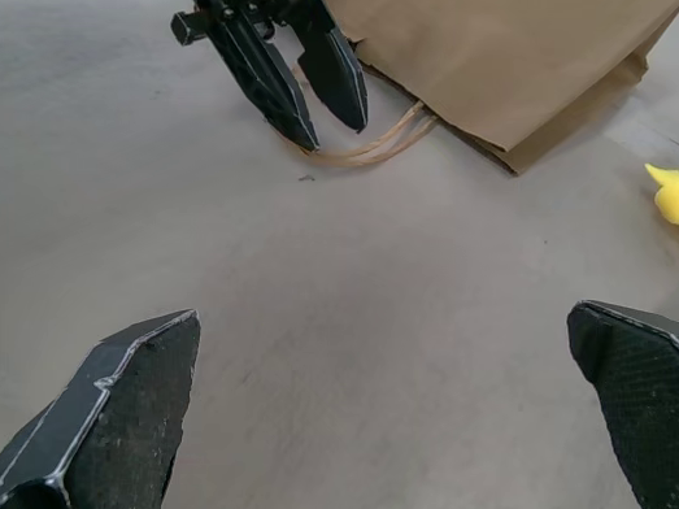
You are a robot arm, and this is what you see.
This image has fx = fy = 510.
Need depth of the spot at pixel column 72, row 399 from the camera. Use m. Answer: 0.066 m from the camera.
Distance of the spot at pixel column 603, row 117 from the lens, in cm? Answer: 33.4 cm.
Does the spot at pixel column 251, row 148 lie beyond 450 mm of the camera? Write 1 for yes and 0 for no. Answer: 0
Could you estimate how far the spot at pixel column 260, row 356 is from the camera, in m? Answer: The spot at pixel column 260, row 356 sits about 0.210 m away.
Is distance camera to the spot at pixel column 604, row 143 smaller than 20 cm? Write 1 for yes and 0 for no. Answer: 0
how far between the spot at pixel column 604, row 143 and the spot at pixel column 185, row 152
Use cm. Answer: My estimate is 25.1 cm.
